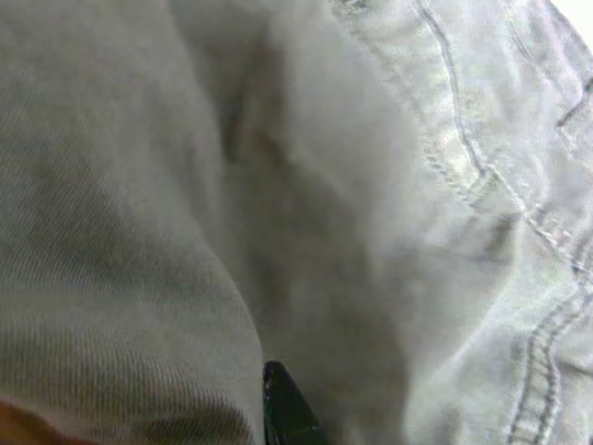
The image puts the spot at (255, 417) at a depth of 0.082 meters.
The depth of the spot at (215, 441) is 0.073 meters.
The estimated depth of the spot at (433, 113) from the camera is 0.225 meters.
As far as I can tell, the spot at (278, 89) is 0.173 meters from the camera.
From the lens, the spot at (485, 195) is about 0.229 meters away.
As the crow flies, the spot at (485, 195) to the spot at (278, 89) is 0.112 meters.
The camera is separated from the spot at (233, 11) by 0.166 meters.
